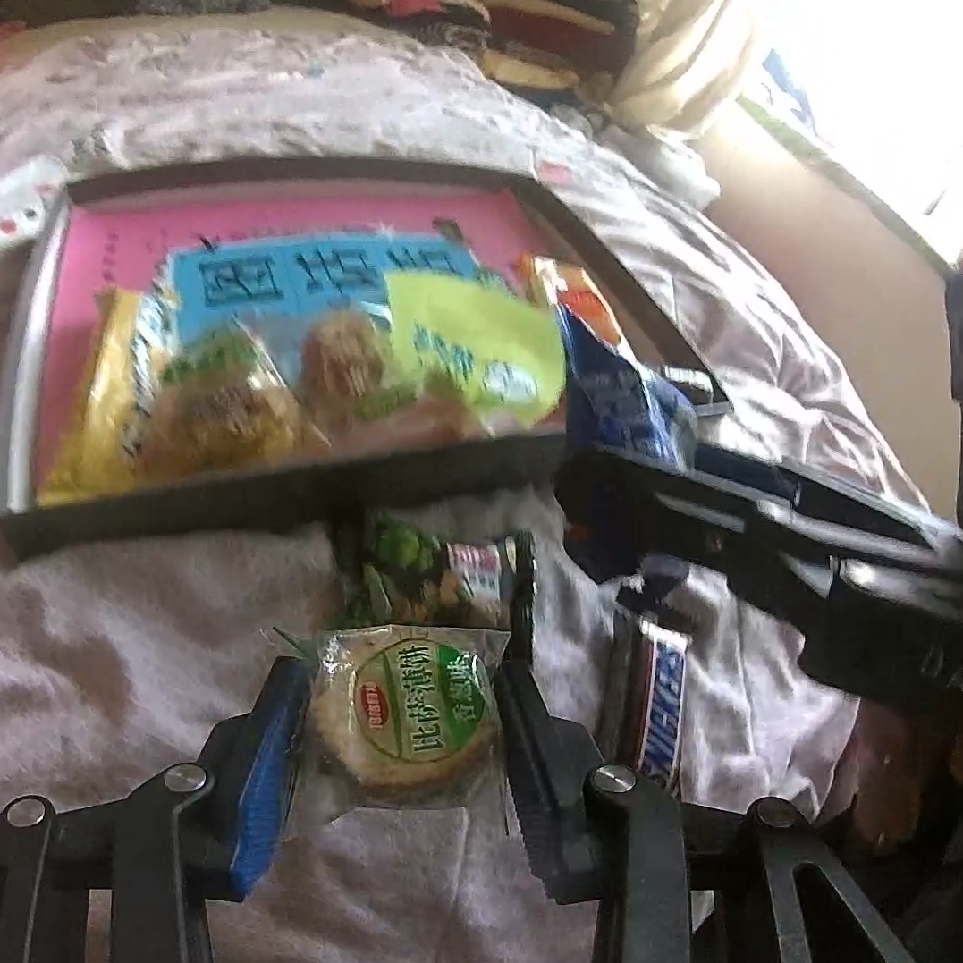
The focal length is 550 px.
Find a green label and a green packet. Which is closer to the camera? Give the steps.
Green label: at (419, 703), depth ≈ 10.0 cm
Green packet: at (409, 574), depth ≈ 16.5 cm
Comparison: 10.0 < 16.5
Closer: green label
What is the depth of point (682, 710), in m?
0.18
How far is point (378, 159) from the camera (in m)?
0.29
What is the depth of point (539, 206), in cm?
31.8
